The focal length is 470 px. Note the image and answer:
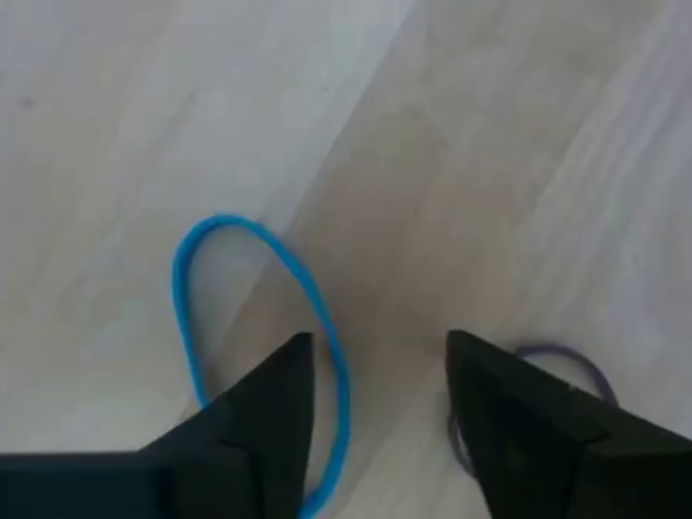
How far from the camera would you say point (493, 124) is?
0.346ft

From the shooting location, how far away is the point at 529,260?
0.355 feet

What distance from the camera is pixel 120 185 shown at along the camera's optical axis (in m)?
0.106

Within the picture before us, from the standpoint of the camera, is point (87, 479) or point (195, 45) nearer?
point (87, 479)

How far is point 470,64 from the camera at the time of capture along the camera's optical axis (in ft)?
0.342

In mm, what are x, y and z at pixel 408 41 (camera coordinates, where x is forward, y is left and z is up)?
(104, -14, 48)

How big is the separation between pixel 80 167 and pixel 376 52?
0.072 m

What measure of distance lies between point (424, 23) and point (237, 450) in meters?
0.094

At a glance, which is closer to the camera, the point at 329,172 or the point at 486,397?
the point at 486,397

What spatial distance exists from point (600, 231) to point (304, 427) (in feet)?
0.258

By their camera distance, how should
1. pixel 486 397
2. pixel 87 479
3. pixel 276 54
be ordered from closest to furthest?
pixel 87 479 → pixel 486 397 → pixel 276 54

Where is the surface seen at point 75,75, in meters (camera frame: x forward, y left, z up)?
(0.104, 0.061, 0.042)

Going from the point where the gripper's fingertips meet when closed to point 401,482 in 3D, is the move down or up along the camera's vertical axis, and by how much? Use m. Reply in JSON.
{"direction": "down", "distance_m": 0.034}

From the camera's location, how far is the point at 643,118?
4.16 inches

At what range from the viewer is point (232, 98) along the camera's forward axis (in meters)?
0.104

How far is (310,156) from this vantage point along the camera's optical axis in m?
0.106

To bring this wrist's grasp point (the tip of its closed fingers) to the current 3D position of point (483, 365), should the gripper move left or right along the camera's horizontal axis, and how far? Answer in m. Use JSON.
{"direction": "right", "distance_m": 0.018}

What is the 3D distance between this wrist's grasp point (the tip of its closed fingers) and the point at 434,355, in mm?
14

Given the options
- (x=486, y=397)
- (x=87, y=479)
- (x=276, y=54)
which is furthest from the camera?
(x=276, y=54)

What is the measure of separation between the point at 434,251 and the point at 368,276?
0.64 inches

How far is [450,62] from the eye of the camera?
10.4cm

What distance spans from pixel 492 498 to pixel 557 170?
0.230 ft

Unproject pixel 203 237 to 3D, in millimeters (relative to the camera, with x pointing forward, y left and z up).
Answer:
(107, 33, 5)

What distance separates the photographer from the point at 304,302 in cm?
10.8

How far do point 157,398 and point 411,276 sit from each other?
0.220 feet

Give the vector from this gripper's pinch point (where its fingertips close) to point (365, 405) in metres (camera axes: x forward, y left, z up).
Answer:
(0.001, 0.003, -0.014)
